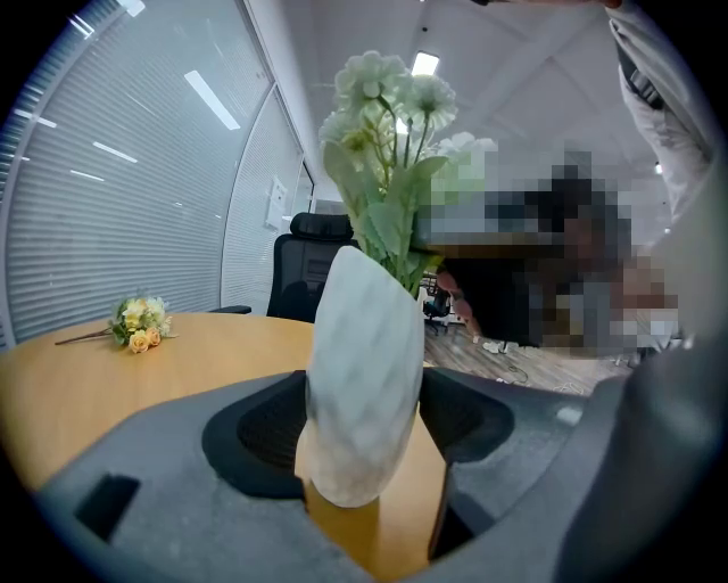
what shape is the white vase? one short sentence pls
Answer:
It's a tall, rounded vase with a slanted rim and a dimpled surface.
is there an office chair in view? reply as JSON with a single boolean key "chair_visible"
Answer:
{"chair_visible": true}
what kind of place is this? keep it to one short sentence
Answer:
It looks like an office or meeting room with a glass partition wall.
What's the depth of the vase located at <362, 377> in this frame, in centimetres? Return JSON.
Answer:
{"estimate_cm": 6.7}
What's the camera depth reading for the spot at <304, 380>, in centimetres? Return JSON.
Answer:
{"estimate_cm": 7.6}
Depth estimate for the spot at <278, 183>, please. (in centimetres) Return JSON.
Answer:
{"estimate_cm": 146.4}
